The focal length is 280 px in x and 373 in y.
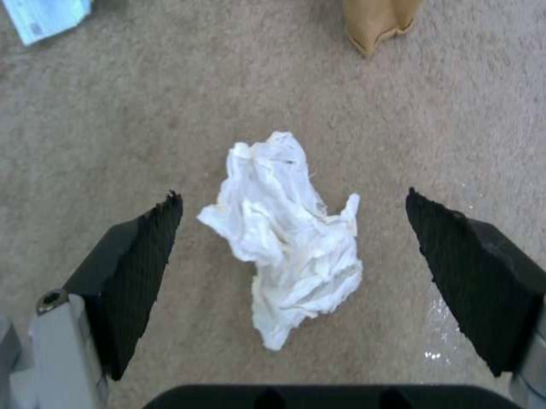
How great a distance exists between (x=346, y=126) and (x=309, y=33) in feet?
0.238

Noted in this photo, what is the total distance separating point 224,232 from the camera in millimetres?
170

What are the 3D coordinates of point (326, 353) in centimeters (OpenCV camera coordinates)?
(3.7, 8.1, 19.9)

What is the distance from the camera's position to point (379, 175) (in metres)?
0.231

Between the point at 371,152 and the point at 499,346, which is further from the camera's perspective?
the point at 371,152

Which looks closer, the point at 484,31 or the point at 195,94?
the point at 195,94

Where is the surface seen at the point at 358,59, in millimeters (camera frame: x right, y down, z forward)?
(75, -98, 249)

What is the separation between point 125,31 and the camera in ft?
0.705

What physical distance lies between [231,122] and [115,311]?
159 mm

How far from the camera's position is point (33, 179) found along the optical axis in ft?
0.611

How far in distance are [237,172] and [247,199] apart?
0.65 inches

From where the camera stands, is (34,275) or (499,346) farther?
(34,275)

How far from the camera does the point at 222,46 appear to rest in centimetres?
22.8

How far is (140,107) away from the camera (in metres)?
0.207

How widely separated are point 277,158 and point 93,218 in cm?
13.3

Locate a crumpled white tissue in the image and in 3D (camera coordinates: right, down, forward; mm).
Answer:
(288, 233), at (9, 15, 189)

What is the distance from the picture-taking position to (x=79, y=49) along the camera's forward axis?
0.675ft

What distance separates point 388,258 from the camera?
21.7 centimetres
